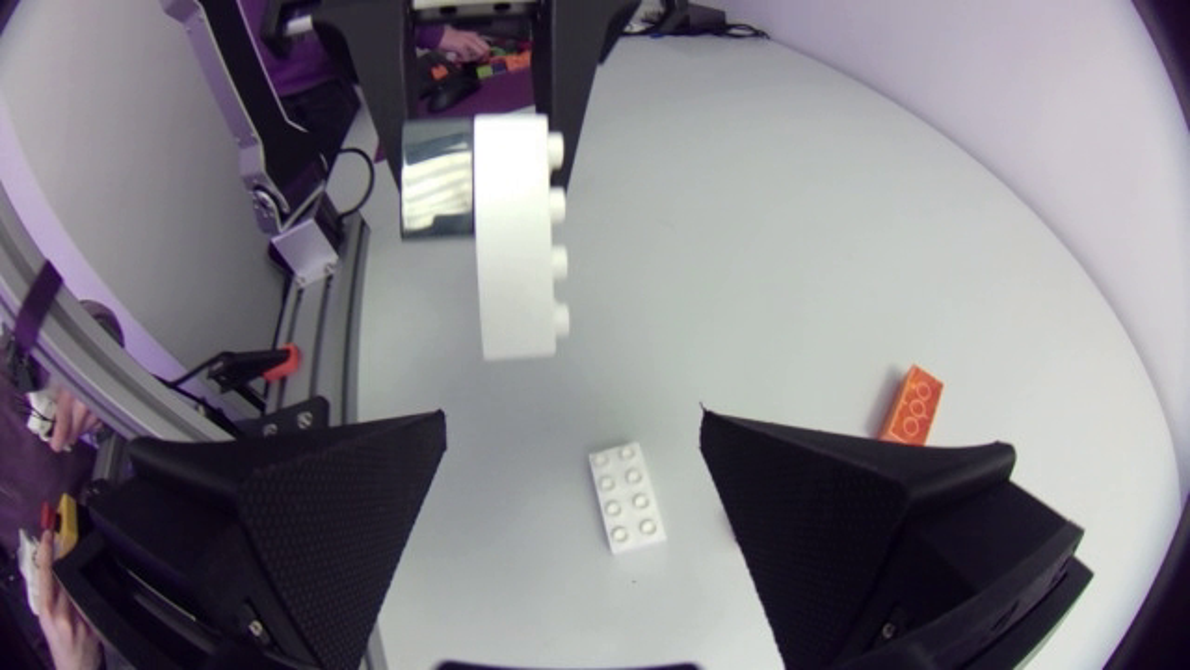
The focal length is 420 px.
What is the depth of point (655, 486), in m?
0.242
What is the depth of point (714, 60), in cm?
67.8
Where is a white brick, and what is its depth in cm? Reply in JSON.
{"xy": [629, 497], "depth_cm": 23.6}
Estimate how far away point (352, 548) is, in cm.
6.1
